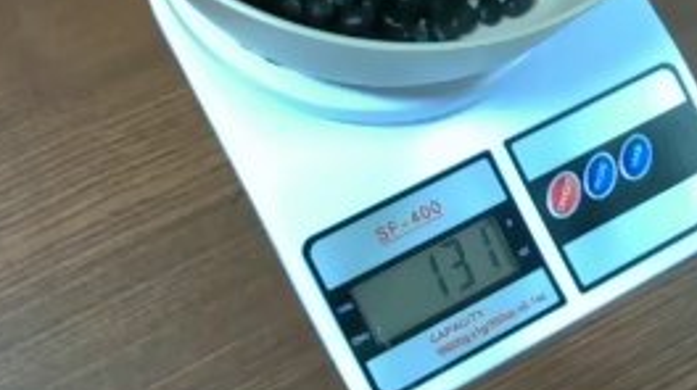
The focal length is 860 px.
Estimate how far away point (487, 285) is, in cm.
27.3
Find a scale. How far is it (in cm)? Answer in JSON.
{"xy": [484, 201], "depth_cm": 27.5}
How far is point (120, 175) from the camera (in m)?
0.280
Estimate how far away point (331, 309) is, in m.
0.261
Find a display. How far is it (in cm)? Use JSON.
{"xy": [465, 262], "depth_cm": 27.3}
